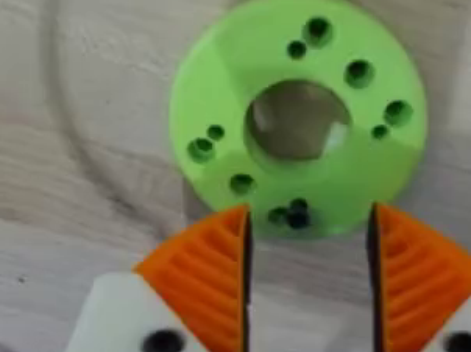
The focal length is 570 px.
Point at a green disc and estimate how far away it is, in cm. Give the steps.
Location: (295, 36)
Edge pixels: (170, 114), (424, 114)
Size in pixels = 424 − 170 = 254 px
True size ≈ 8.6 cm
Distance from the camera = focal length × true size / size in pixels = 570 × 8.6 / 254 = 19.3 cm
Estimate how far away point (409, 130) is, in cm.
19.6
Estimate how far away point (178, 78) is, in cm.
19.0
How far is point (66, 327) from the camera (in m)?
0.262
